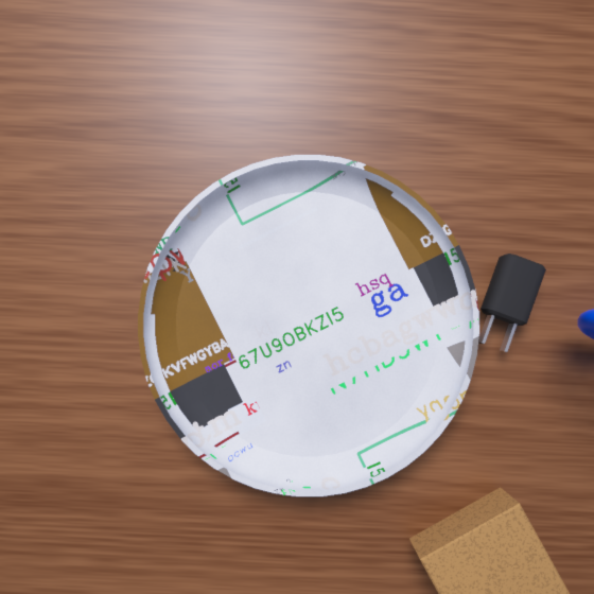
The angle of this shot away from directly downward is 3°.
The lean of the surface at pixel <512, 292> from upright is 90°.
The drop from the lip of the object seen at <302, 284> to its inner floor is 0.014 metres.
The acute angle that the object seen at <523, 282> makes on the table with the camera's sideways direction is 69°.
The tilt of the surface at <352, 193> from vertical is 62°.
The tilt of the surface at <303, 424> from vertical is 90°.
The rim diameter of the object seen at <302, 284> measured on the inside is 0.170 metres.
